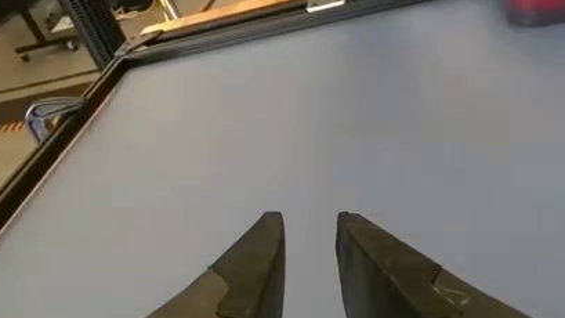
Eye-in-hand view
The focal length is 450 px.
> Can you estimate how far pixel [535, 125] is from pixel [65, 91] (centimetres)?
336.1 cm
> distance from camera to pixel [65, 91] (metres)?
3.164 m
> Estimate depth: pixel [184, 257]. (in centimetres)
32.4 cm
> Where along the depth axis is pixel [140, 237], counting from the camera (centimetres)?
35.6 cm
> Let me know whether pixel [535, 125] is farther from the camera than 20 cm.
yep
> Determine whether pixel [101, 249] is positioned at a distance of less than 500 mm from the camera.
yep
